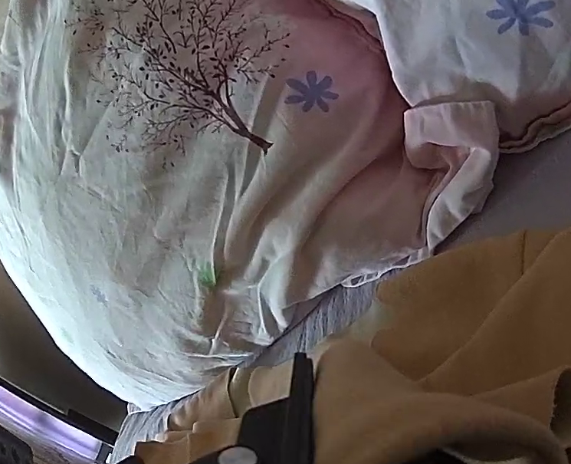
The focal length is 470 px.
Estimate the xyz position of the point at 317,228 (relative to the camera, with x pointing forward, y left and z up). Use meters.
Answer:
(0.264, -0.018, 0.002)

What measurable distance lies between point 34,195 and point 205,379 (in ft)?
0.71

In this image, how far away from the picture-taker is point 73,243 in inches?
13.37

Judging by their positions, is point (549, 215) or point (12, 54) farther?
point (12, 54)

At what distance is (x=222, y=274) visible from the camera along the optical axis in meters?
0.31

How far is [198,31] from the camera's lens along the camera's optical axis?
24.1 centimetres

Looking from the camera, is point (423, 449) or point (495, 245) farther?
point (495, 245)

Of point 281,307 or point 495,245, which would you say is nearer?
point 495,245

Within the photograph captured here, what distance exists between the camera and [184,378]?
0.41 metres

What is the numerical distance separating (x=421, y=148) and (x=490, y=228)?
2.14 inches

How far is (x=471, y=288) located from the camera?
18.7 cm

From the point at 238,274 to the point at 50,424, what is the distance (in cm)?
93.8

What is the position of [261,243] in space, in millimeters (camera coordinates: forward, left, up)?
(285, 14, -7)

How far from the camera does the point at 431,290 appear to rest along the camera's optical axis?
0.684ft

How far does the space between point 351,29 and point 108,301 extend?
27.2 centimetres

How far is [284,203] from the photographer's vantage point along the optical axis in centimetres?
26.9

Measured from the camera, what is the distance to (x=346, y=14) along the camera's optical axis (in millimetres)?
244

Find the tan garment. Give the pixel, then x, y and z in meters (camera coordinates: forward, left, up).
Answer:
(481, 412), at (0.084, -0.039, -0.036)
